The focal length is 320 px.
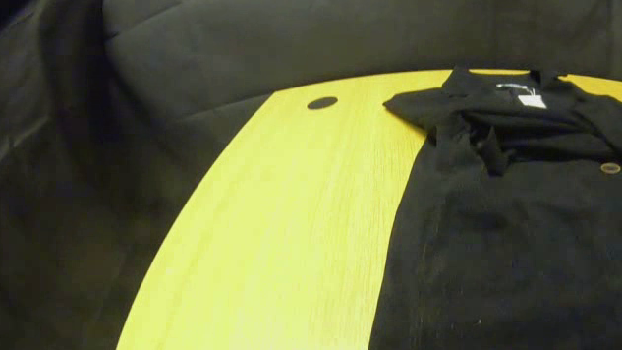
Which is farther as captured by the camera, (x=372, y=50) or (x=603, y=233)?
(x=372, y=50)

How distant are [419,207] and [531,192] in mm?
103

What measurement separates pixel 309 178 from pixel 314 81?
1.432ft

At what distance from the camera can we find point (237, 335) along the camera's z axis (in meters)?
0.189

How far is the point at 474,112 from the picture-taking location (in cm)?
28.5

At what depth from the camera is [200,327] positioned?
0.203 meters

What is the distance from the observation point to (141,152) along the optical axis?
720 millimetres

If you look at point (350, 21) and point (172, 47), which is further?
point (172, 47)

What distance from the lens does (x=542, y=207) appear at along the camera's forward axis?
20.0cm

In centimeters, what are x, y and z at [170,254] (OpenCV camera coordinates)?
(-15.0, 8.2, 29.2)

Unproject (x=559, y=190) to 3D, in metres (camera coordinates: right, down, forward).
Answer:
(0.214, 0.003, 0.210)

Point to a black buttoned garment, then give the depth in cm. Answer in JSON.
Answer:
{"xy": [553, 275], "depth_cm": 14.9}

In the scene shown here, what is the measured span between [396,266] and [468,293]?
0.055 metres

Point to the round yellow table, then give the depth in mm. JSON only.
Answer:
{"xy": [268, 257], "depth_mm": 247}

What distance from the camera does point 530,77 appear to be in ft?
1.352

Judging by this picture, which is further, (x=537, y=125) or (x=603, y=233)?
(x=537, y=125)

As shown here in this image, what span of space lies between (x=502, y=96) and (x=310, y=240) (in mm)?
345

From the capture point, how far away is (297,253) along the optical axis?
24.2 cm

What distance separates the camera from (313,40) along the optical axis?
63.7 cm
